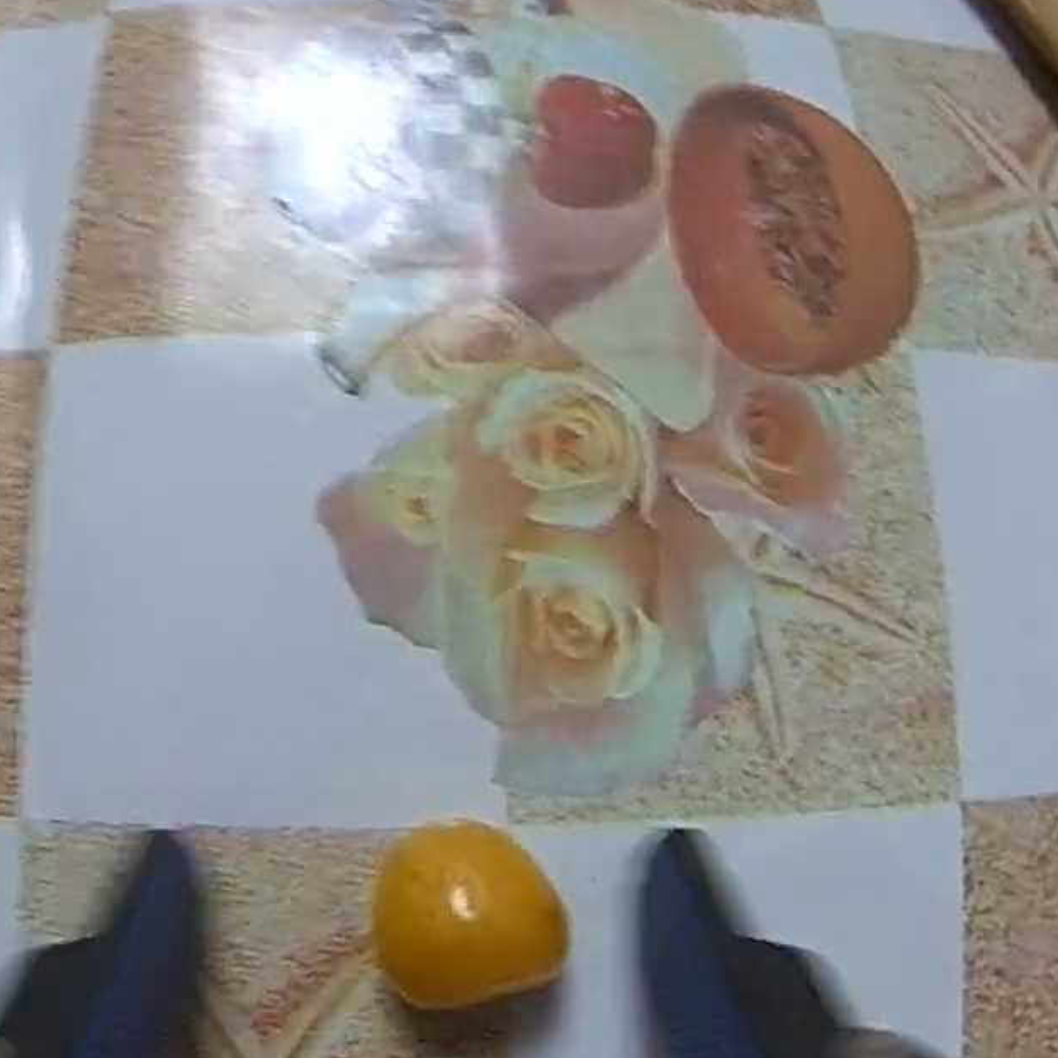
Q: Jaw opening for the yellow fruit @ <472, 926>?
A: 2.1 centimetres.
